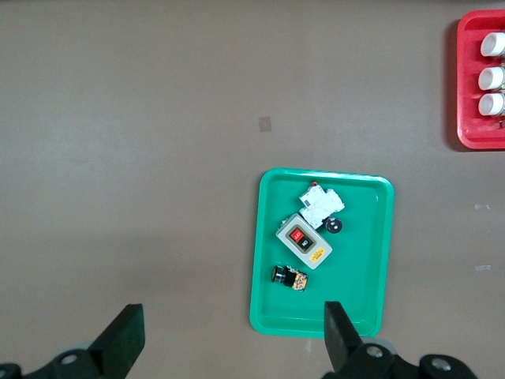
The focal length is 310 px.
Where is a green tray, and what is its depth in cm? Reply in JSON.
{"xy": [351, 275], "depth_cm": 62.4}
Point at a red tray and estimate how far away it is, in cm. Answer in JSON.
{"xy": [479, 132], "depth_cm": 61.1}
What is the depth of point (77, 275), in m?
0.627
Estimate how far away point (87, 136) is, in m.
0.614
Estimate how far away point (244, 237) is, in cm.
62.2
